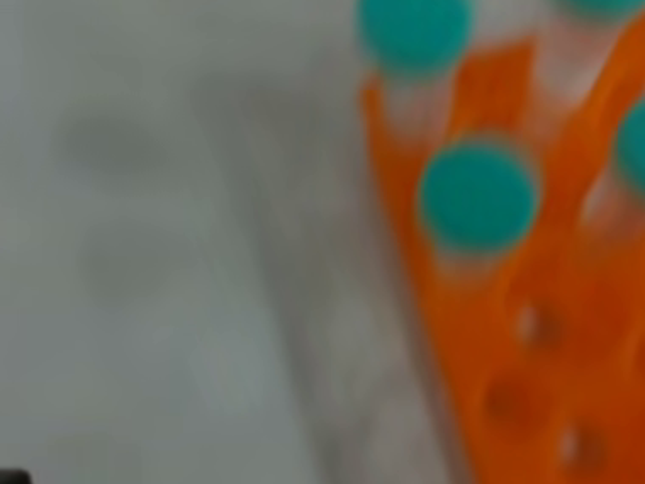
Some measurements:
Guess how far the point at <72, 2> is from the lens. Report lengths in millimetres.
Somewhere near 278 millimetres.
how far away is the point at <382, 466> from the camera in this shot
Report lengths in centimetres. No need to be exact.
It's roughly 24 centimetres from the lens.
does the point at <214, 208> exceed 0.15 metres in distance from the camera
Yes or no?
yes
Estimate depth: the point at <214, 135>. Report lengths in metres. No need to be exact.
Approximately 0.26 metres.
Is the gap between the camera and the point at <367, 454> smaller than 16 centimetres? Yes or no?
no
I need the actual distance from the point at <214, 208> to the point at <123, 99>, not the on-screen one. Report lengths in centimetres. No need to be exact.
Roughly 4 centimetres in a straight line.
